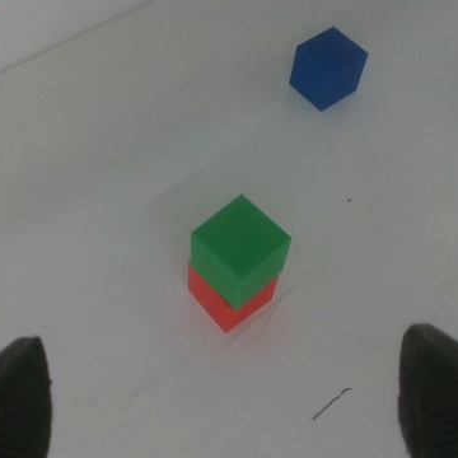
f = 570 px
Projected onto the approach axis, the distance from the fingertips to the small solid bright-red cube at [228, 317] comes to 286 mm.
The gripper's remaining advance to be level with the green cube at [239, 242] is 256 mm.
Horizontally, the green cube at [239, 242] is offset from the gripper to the right.
